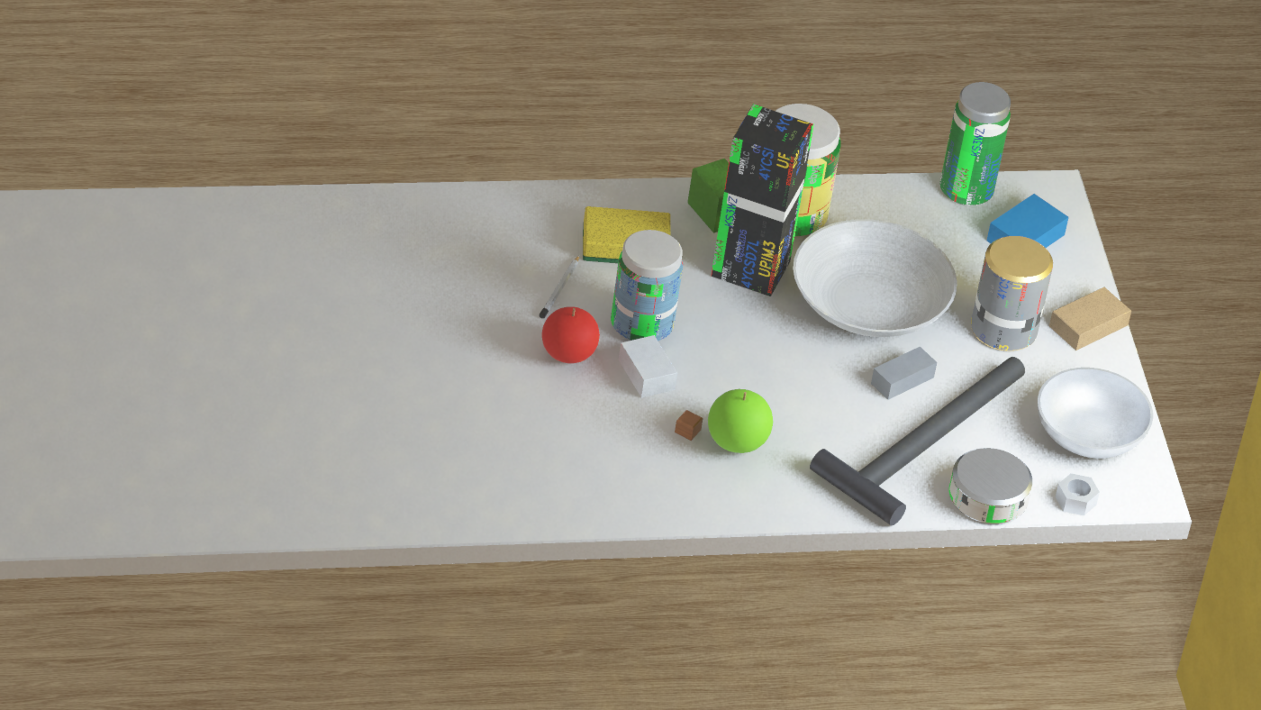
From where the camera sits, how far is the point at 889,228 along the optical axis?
501.1 cm

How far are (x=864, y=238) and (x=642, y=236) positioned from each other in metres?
0.30

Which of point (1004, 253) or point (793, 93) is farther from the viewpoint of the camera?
point (793, 93)

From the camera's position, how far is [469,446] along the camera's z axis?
4751 millimetres

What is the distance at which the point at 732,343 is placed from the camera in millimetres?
4906

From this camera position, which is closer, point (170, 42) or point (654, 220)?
point (654, 220)

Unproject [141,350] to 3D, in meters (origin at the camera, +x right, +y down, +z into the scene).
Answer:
(-0.518, -0.004, 4.803)

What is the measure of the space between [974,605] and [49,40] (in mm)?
1625

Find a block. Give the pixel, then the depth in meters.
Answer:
(1030, 222), 5.059 meters

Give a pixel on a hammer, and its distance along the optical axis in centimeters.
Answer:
(911, 445), 478.6 centimeters

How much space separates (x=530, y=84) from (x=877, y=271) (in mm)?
1636

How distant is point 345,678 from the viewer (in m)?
5.69

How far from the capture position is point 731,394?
4.76 m

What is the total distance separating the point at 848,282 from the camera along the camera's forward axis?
499.0cm

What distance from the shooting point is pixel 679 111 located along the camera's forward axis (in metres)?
6.55

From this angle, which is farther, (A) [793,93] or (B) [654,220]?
(A) [793,93]

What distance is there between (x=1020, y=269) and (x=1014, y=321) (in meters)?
0.06

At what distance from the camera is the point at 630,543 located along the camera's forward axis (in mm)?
4682

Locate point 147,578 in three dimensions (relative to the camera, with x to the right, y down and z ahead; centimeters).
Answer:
(-61.7, 28.4, 578.1)
